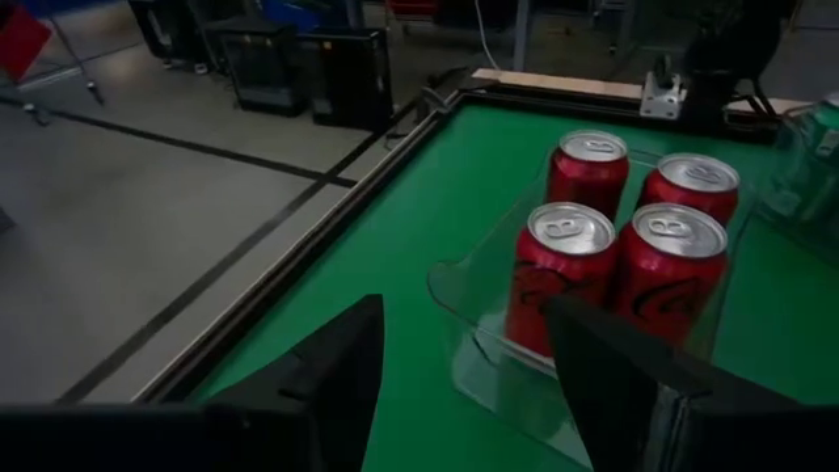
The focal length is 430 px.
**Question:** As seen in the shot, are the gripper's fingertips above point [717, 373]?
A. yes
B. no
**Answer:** A.

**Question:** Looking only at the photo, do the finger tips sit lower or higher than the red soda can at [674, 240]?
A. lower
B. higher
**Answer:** A.

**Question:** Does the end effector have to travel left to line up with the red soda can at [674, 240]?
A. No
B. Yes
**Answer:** A.

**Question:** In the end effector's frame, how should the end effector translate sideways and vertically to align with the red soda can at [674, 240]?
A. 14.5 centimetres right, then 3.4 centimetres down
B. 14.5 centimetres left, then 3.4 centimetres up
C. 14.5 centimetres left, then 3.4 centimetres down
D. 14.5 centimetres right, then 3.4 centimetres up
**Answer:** A.

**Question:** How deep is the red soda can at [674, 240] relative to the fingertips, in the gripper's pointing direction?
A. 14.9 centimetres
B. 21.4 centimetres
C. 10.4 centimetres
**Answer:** A.

